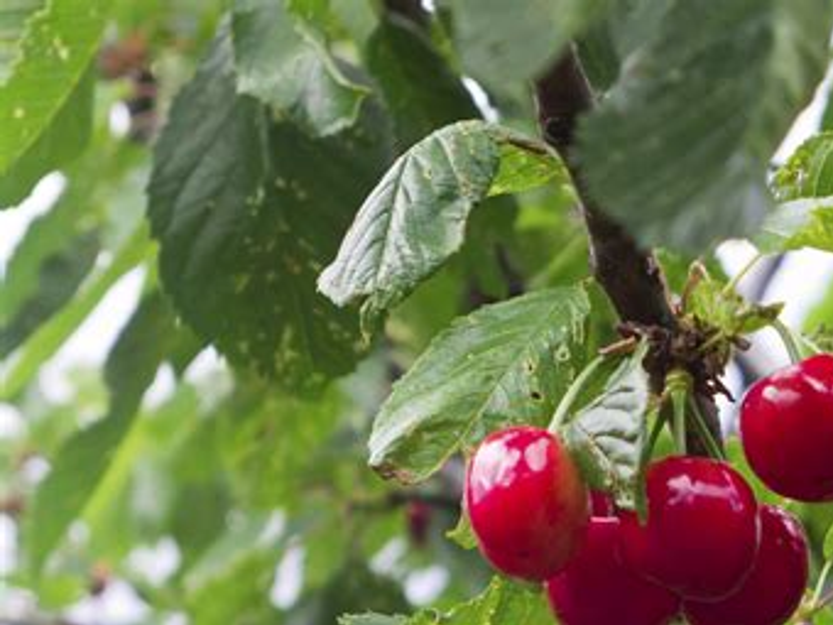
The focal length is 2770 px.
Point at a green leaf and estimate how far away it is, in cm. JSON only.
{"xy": [258, 226], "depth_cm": 60.5}
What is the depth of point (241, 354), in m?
0.606
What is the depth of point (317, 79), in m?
0.549
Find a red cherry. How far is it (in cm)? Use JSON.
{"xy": [525, 503], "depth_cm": 39.4}
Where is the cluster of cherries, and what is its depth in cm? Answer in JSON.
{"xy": [672, 540], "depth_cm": 40.1}
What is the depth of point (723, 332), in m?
0.422
